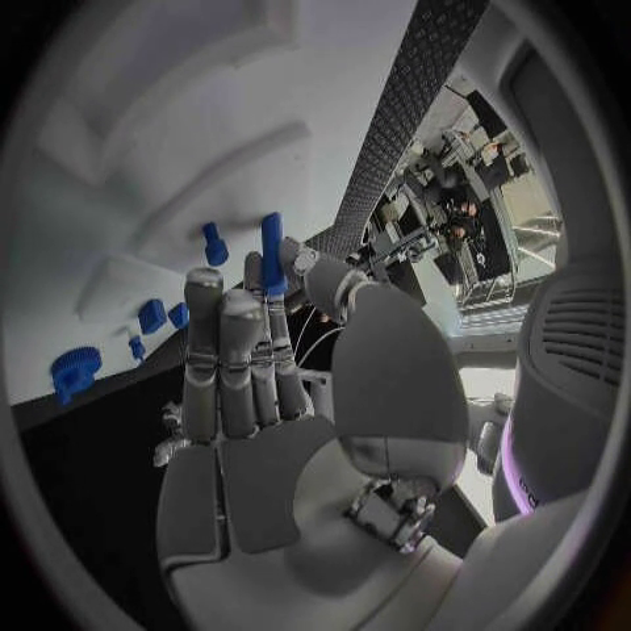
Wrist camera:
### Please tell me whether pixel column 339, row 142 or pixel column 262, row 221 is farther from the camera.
pixel column 262, row 221

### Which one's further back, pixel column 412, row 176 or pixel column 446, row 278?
pixel column 446, row 278

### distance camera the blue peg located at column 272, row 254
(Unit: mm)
119

